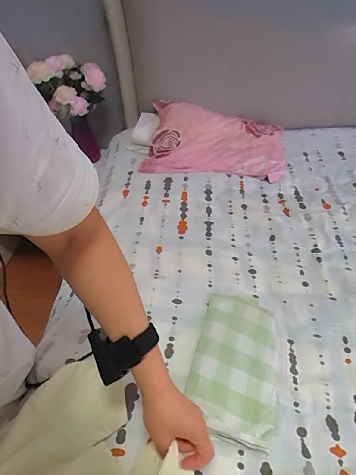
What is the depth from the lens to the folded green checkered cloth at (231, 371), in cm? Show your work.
Edge pixels: (234, 296), (234, 440)
Physical size across the view ≈ 24.9 cm
Size in the image = 440 - 296 = 144 px
Focal length ≈ 330 px
Depth = focal length × physical size / size in the image = 330 × 24.9 / 144 = 57.1 cm
